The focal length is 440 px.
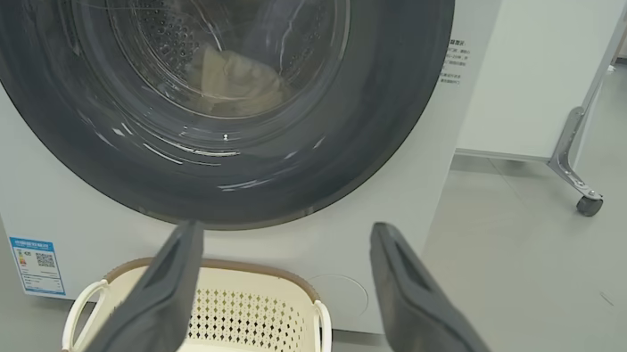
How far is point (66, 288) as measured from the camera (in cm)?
62.6

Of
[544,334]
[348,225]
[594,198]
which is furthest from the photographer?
[594,198]

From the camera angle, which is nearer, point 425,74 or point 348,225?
point 425,74

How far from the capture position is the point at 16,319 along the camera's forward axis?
0.629m

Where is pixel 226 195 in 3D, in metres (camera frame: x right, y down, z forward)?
(-0.102, 0.024, 0.505)

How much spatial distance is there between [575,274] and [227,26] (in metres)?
0.855

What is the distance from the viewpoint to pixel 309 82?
1.593 ft

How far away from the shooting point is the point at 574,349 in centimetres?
73.9

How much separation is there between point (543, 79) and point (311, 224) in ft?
2.972

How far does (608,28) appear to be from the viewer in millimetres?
1108

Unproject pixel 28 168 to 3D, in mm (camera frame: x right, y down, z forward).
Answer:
(-358, -9, 520)

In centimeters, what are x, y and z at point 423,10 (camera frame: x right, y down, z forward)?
(10.2, -15.4, 40.8)

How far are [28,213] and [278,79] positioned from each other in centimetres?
38.5

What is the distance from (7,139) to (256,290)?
372 mm

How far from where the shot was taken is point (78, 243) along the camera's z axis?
1.912 ft

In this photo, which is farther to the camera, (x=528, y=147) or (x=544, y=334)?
(x=528, y=147)

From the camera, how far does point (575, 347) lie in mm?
743

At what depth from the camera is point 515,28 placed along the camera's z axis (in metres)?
1.094

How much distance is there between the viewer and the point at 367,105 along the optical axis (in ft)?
1.501

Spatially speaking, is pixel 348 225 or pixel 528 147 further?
pixel 528 147

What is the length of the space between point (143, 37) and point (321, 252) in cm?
35.4

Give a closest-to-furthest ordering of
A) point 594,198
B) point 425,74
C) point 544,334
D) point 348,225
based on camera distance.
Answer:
point 425,74, point 348,225, point 544,334, point 594,198

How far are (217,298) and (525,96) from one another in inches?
38.76
